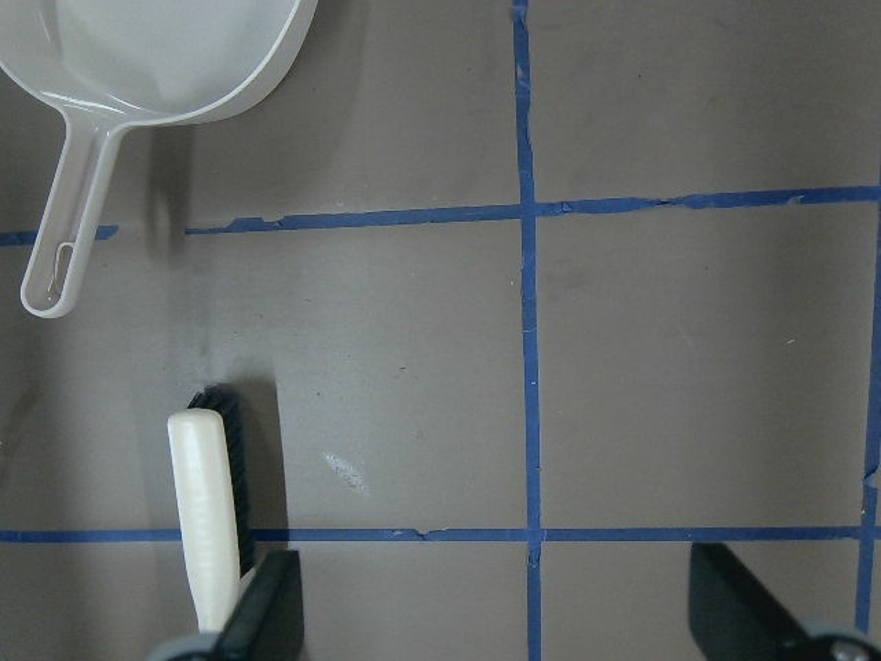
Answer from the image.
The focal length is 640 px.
Before grasping the brush handle at column 197, row 439, should you move the gripper right? Reply YES or NO. NO
Work out where to send the fingers, relative to themselves, to reach the dustpan handle at column 65, row 237. In inches, please. left 9.9 inches, up 3.5 inches and forward 10.0 inches
How far ahead of your fingertips is the brush handle at column 197, row 439, counting only the way the gripper faces? In inches, please. 10.7 inches
